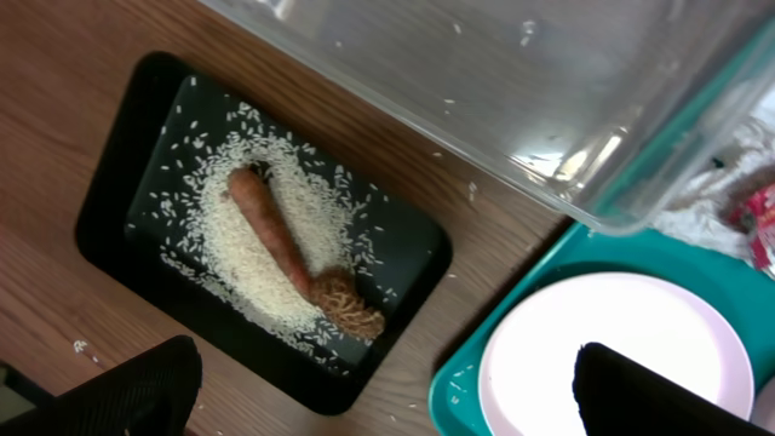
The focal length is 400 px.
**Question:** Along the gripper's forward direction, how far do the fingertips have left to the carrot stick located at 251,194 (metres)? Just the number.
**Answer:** 0.210

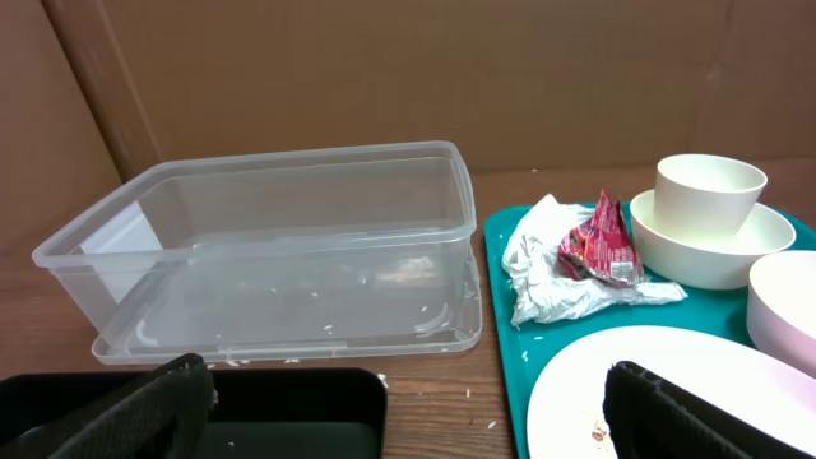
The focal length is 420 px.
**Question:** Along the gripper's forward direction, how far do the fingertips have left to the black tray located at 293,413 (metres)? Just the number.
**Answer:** 0.121

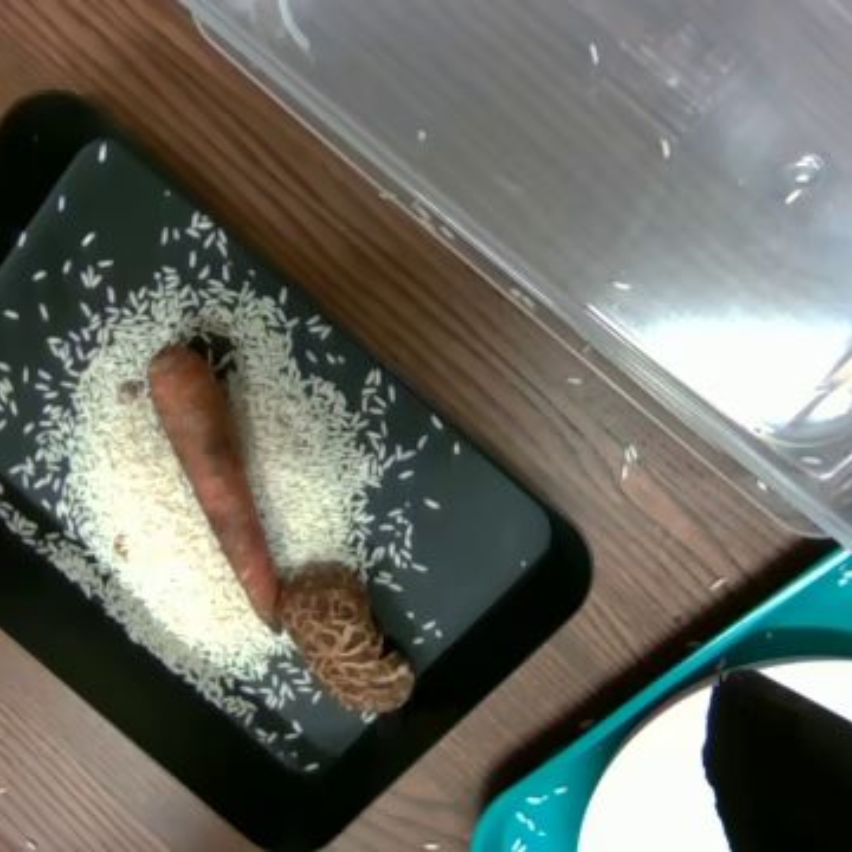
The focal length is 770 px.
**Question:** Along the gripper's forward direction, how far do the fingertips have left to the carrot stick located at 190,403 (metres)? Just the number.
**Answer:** 0.200

